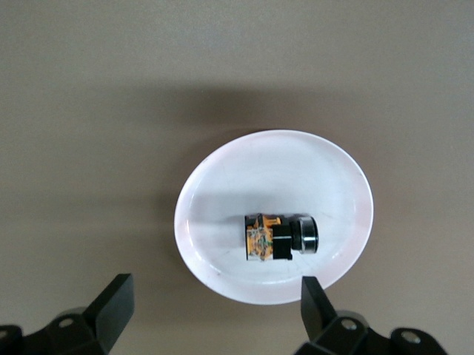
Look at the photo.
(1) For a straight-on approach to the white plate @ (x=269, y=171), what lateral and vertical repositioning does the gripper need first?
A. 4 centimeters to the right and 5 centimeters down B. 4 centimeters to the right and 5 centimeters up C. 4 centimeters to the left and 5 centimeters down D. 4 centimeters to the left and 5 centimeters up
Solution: B
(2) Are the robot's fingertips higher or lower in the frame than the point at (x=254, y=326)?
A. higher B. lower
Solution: A
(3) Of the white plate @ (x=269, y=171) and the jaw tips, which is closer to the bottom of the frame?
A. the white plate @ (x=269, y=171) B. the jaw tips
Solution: B
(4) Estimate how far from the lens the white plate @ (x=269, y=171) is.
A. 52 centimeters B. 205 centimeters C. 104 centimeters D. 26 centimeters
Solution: D
